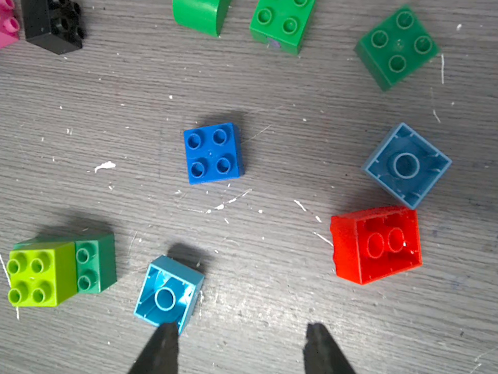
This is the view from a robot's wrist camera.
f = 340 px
Prompt: Which side of the photo is the light blue brick at <169, 294> not on, left or right?
A. right
B. left
Response: A

Prompt: If the image were flipped left-to-right, on which side of the light blue brick at <169, 294> would the red brick at <376, 243> be, right or left?
A. left
B. right
Response: A

Prompt: Sweeping left in the camera image, does the gripper travel away from or toward the red brick at <376, 243>?
A. toward
B. away from
Response: B

